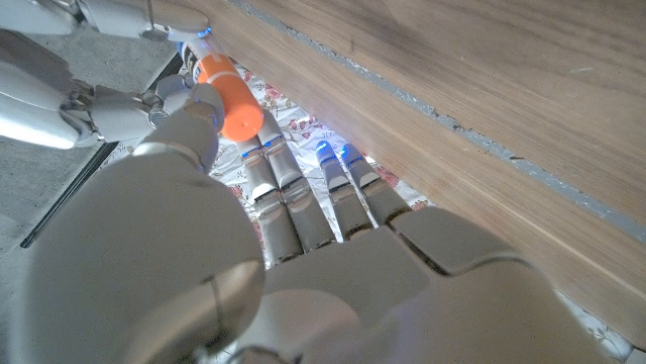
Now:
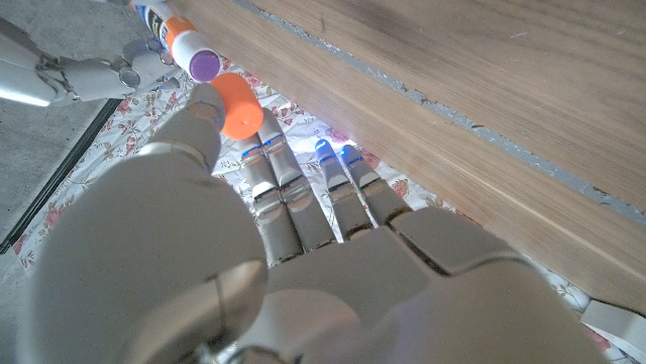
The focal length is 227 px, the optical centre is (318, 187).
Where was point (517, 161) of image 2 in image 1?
[560, 197]
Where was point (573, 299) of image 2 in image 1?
[613, 346]
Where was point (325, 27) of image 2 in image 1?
[354, 48]
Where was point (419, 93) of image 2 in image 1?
[452, 119]
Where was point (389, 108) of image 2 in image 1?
[415, 131]
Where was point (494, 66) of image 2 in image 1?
[545, 99]
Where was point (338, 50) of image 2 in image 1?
[366, 70]
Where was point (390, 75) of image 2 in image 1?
[420, 99]
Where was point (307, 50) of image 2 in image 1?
[332, 68]
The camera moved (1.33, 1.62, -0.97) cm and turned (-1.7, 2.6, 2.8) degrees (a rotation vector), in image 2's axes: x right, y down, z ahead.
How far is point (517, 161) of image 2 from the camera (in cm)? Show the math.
Match in image 1: (560, 197)
Lens distortion: small
With the camera's turn undone = (560, 197) rotated by (1.7, -2.6, -2.8) degrees = (539, 179)
Parallax in x = 539 - 517 = 22 px
Pixels from centre = 539 - 318 = 221 px
Depth = (focal length × move right - pixels from centre × move ahead) / parallax = (227 × 1.33 - 221 × (-0.97)) / 22 = (301.91 - (-214.37)) / 22 = 516.28 / 22 = 23.5 cm
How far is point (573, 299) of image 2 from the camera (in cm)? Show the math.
Match in image 1: (613, 346)
Lens distortion: small, but non-square pixels can throw off triangulation
Depth ≈ 40.9 cm
